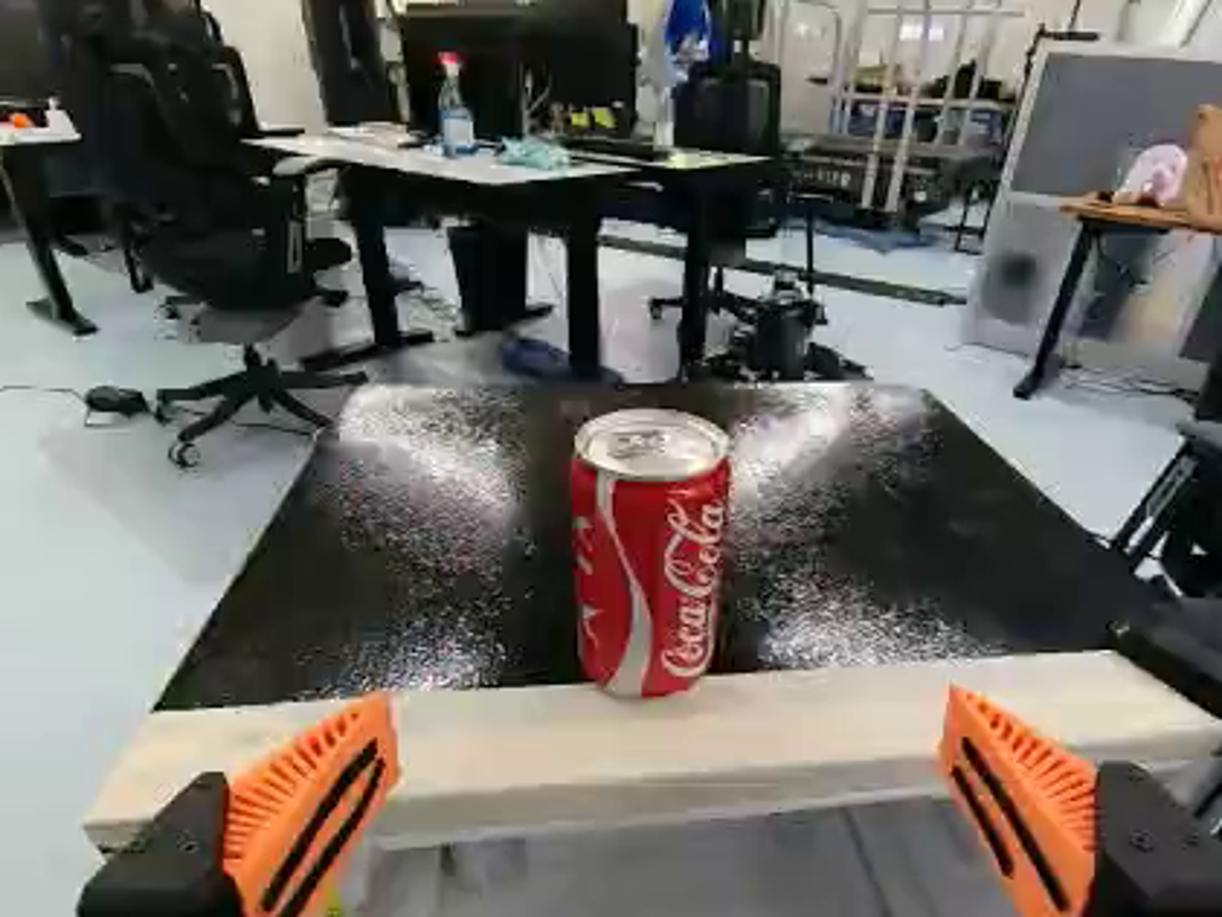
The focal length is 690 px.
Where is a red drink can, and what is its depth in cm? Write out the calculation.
Position in the image: (651, 576)
Opposite edges: (650, 410), (650, 697)
Apparent size = 697 - 410 = 287 px
Physical size ~ 11.2 cm
Depth = focal length * physical size / apparent size = 690 * 11.2 / 287 = 26.9 cm
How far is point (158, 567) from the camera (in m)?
1.624
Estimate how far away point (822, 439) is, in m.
0.497
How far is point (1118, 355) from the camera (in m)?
3.052
